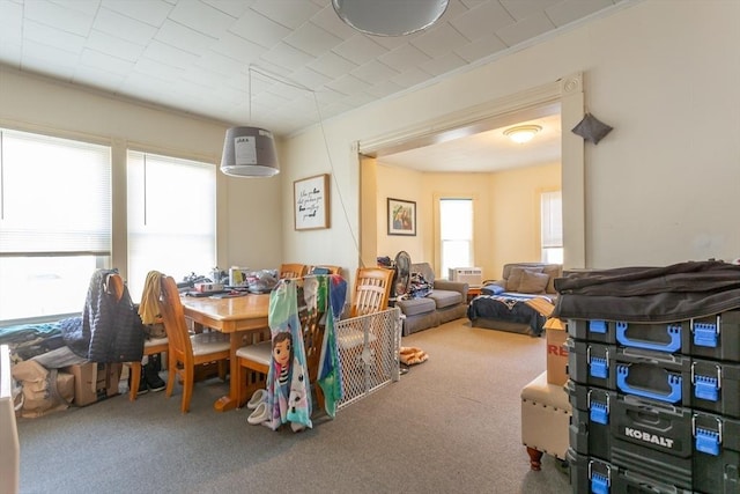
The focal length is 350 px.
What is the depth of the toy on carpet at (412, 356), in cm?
344.1
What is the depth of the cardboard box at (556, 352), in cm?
180.2
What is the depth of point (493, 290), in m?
5.379
